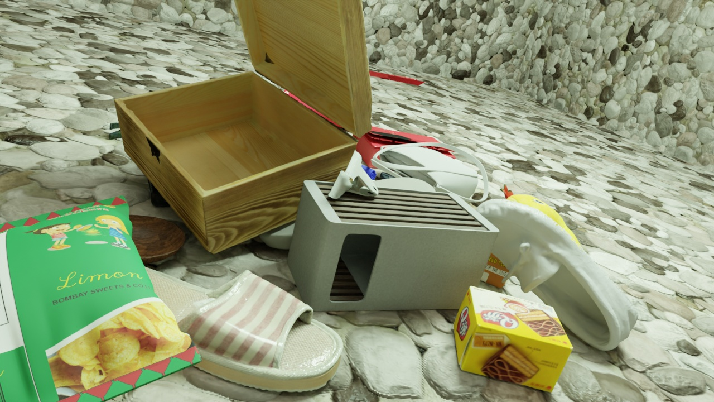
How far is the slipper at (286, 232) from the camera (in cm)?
74.9
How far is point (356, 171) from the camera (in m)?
0.612
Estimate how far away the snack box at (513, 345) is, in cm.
57.5
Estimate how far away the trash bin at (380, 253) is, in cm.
65.3
